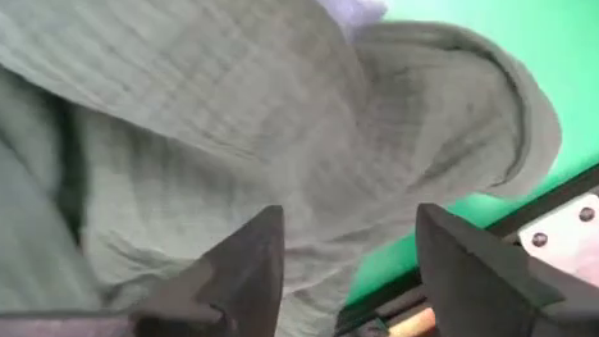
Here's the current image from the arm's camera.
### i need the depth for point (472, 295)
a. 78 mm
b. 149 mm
a

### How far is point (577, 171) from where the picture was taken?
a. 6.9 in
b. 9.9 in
b

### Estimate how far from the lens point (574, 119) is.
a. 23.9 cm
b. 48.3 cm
a

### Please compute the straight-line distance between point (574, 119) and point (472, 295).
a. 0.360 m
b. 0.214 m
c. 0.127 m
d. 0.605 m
b

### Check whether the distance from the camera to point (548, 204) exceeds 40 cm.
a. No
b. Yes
a

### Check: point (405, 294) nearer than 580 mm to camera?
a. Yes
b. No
a

